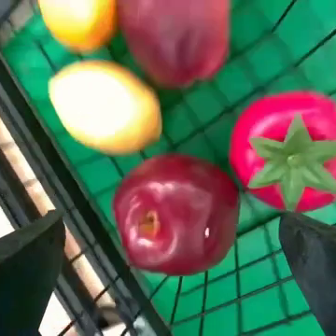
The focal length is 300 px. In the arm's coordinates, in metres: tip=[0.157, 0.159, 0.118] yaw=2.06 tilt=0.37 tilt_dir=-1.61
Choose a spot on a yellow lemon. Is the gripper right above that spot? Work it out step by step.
Yellow lemon: pixel (106, 106)
Where the gripper would land: (203, 184)
Error right in the picture: about -0.060 m
Error up in the picture: about 0.047 m
Picture right, in the arm's axes = (cos(yaw), sin(yaw)) = (cos(2.06), sin(2.06)) = (-0.470, 0.883)
Picture up, in the arm's axes = (-sin(yaw), cos(yaw)) = (-0.883, -0.470)
Move = error right * picture right + error up * picture up = -0.060 * (-0.470, 0.883) + 0.047 * (-0.883, -0.470) = (-0.013, -0.075) m
New position = tip + move = (0.157, 0.159) + (-0.013, -0.075) = (0.144, 0.084) m
Length of the move = sqrt((-0.013)^2 + (-0.075)^2) = 0.076 m
Lined up (within 0.02 m)? 0.076 >= 0.02, so no
